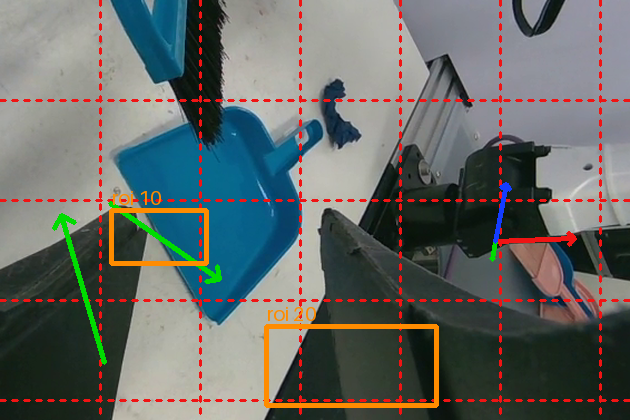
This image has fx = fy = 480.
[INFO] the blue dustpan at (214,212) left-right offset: 0.018 metres left
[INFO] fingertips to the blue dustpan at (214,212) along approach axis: 0.109 metres
